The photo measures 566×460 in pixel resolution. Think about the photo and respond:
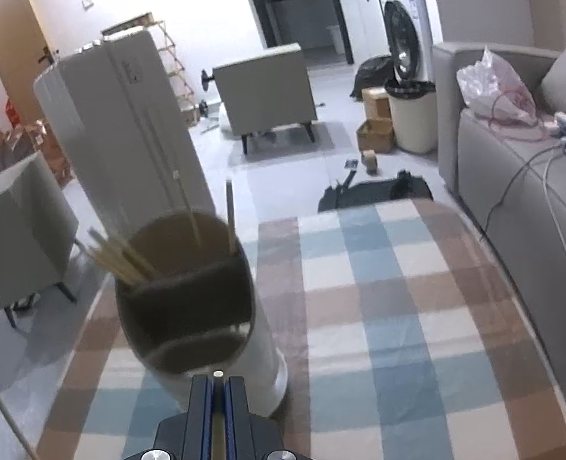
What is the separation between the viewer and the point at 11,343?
37.82 inches

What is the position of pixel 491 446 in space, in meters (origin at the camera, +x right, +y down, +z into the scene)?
(0.196, 0.175, 0.240)

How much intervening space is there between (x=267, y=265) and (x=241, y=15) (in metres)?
2.553

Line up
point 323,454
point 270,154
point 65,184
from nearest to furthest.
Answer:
point 323,454 → point 270,154 → point 65,184

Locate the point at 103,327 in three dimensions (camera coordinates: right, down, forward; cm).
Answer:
(-25.0, 13.3, 45.2)

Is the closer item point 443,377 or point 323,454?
point 323,454

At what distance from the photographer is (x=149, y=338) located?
27.6 centimetres

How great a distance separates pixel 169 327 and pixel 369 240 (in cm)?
31.8

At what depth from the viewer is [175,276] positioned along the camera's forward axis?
10.90 inches

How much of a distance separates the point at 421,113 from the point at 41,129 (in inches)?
91.63

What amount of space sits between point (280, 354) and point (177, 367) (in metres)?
0.117

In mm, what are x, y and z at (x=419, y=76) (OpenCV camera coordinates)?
(716, -797, 1657)

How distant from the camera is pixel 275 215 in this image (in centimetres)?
129.3

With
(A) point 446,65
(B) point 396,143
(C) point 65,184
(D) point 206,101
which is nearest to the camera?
(A) point 446,65

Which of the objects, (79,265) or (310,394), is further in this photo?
(79,265)

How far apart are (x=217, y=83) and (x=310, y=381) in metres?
1.559

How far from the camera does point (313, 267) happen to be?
0.482 metres

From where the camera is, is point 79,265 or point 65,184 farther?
point 65,184

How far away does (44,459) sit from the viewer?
0.278 m

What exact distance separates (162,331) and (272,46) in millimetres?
3079

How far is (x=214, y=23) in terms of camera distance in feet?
7.917

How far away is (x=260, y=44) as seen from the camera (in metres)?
2.545

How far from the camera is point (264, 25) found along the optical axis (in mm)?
2700
